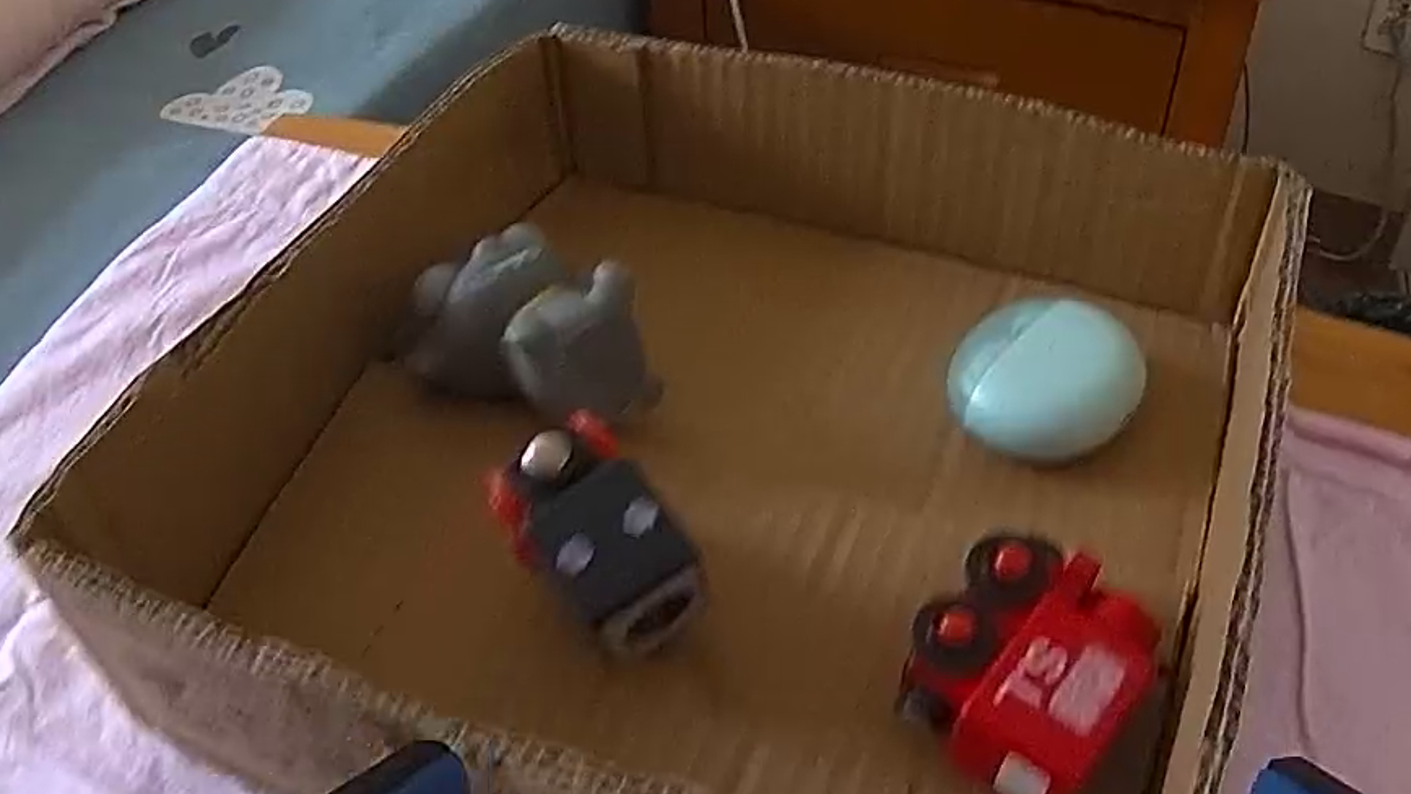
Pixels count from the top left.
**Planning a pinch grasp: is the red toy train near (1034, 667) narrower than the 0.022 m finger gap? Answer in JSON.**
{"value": false}

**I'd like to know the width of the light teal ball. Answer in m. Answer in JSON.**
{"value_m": 0.054}

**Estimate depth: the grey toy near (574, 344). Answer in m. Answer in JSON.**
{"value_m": 0.298}

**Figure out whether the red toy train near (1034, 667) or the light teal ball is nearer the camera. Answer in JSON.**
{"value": "red toy train"}

